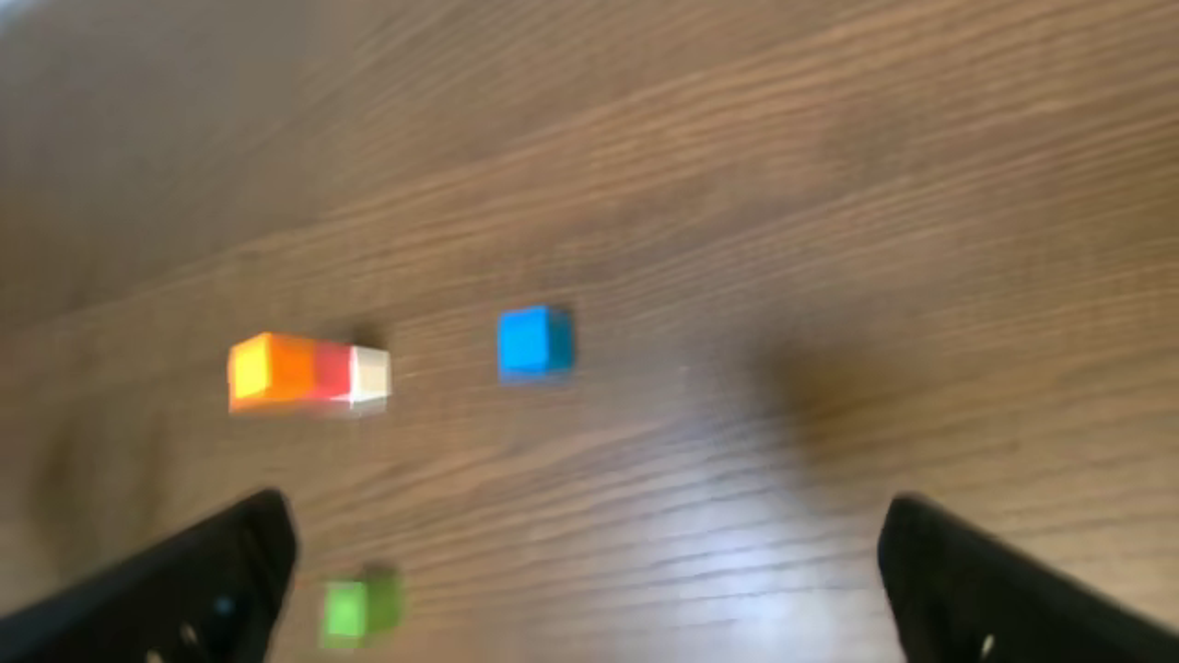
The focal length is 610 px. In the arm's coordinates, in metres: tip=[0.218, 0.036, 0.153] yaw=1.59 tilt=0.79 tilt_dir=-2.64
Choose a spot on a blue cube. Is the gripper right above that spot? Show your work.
Blue cube: at (535, 328)
Where the gripper would land: (761, 484)
Gap right in the image: about -0.095 m
Gap up in the image: about 0.066 m
Image right, in the arm's axes = (cos(yaw), sin(yaw)) = (cos(1.59), sin(1.59)) = (-0.019, 1.000)
Image up, in the arm's axes = (-sin(yaw), cos(yaw)) = (-1.000, -0.019)
Move = gap right * image right + gap up * image up = -0.095 * (-0.019, 1.000) + 0.066 * (-1.000, -0.019) = (-0.064, -0.096) m
New position = tip + move = (0.218, 0.036) + (-0.064, -0.096) = (0.154, -0.060) m
Distance to move = sqrt((-0.064)^2 + (-0.096)^2) = 0.115 m
Lined up (within 0.02 m)? 0.115 >= 0.02, so no
